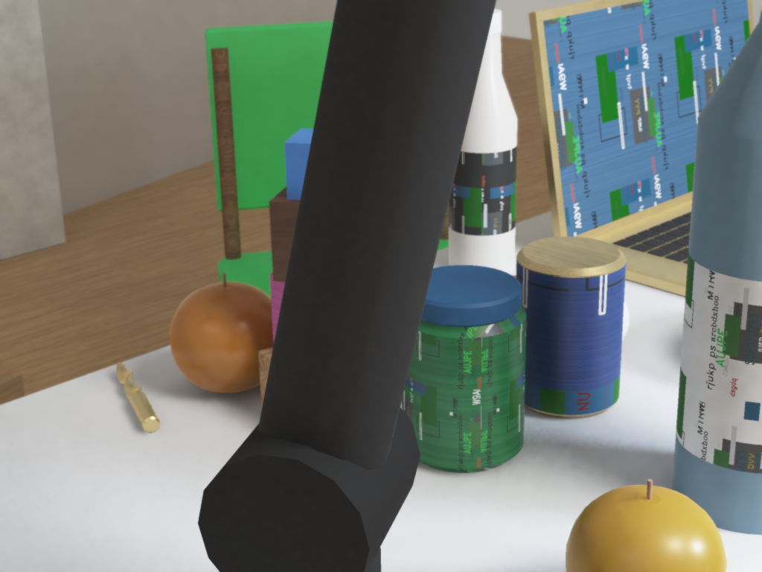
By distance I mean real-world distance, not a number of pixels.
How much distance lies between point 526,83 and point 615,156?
4561mm

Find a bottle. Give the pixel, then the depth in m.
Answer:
[486,171], 1.095 m

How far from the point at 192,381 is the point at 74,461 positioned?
0.361ft

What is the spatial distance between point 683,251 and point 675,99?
7.62 inches

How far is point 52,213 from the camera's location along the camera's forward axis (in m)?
3.652

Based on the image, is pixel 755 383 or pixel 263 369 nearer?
pixel 755 383

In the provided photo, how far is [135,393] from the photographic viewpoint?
2.936ft

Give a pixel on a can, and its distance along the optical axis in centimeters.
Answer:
(572,325), 84.1 centimeters

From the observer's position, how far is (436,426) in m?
0.790

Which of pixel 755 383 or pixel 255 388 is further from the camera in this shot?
pixel 255 388

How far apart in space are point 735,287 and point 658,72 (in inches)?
23.57

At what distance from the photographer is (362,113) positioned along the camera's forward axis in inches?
18.28

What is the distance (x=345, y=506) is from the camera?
0.511 meters

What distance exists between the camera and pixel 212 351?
0.877 meters

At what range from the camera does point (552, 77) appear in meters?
1.132

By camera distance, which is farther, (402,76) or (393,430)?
(393,430)

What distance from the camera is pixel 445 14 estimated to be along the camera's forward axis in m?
0.447

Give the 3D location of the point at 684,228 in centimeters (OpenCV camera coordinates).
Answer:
(29.0, -5.5, 120.9)

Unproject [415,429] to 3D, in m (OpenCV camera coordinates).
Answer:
(0.022, 0.091, 0.803)
